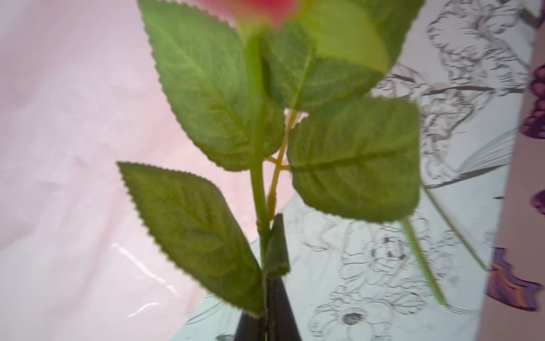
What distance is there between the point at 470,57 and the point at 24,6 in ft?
1.321

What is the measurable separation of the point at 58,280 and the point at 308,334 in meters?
0.256

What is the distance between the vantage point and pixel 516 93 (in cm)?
24.3

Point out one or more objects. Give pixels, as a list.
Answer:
- coral-pink rose (259, 156)

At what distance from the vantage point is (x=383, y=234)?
249mm

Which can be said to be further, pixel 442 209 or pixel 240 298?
pixel 442 209

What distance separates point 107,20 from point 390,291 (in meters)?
0.377

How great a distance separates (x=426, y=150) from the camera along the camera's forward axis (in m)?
0.239

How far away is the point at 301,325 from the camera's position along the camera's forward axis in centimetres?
25.4

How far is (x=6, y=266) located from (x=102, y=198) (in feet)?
0.333

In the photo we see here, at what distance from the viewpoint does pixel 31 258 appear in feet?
0.640

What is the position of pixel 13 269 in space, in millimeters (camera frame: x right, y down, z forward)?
(-234, 83, 194)

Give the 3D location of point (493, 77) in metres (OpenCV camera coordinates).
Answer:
(0.231, -0.092, 0.235)

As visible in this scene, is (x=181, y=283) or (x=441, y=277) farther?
(x=441, y=277)

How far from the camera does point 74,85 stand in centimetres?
17.4

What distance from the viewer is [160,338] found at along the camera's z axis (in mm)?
230

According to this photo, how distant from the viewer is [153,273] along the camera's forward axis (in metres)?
0.216
